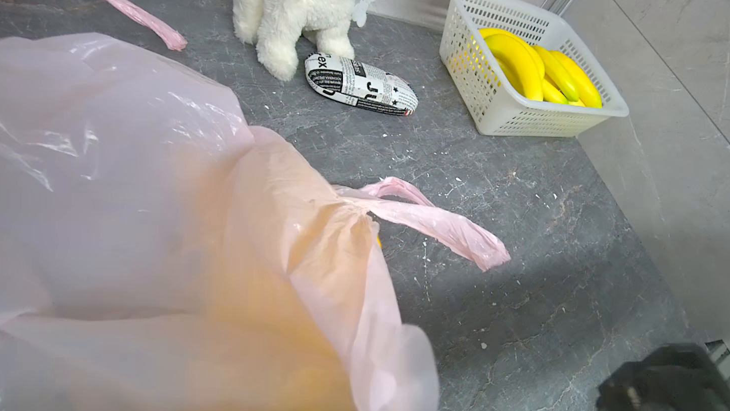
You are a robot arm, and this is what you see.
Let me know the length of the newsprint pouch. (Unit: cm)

My estimate is 15.7 centimeters.

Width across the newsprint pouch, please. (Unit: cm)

roughly 5.7 centimeters

